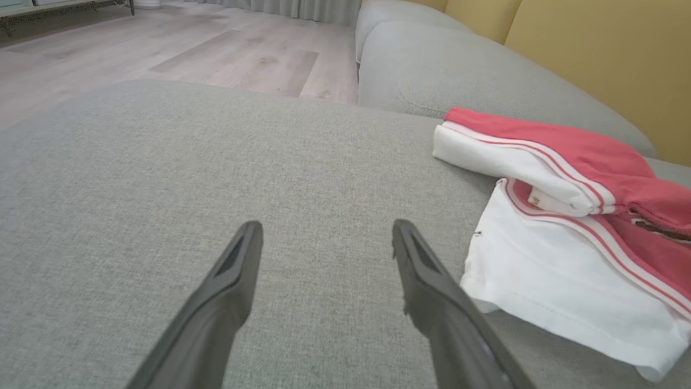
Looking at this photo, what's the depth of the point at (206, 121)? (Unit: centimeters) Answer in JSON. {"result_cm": 32.1}
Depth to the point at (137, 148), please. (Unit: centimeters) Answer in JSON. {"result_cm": 26.3}
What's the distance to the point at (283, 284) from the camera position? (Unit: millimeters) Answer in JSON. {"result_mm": 178}
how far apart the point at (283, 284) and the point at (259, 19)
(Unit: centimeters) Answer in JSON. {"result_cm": 337.7}
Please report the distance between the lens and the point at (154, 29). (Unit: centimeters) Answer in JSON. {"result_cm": 214.0}
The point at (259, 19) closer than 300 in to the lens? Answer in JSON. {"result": true}
